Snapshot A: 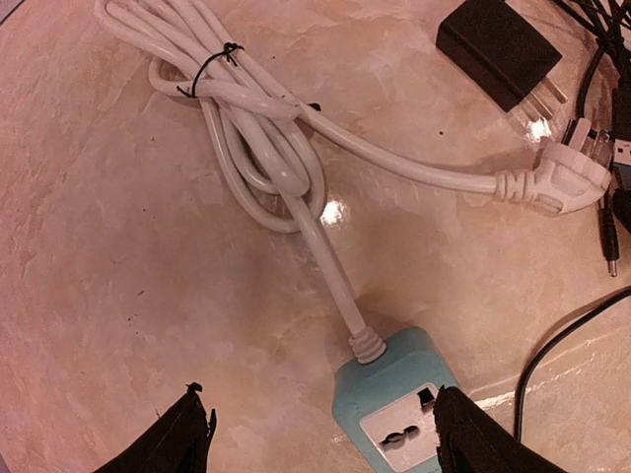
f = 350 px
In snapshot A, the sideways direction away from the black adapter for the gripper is left.
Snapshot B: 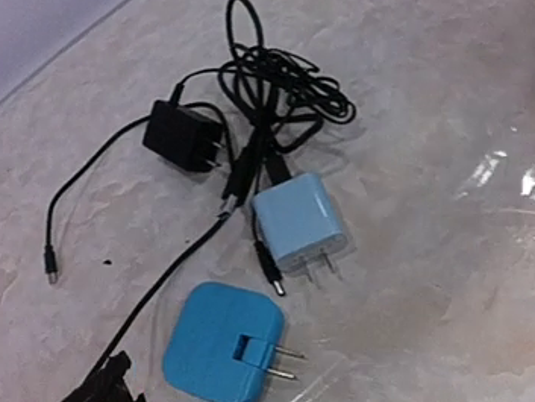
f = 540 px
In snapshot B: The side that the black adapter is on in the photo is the left.
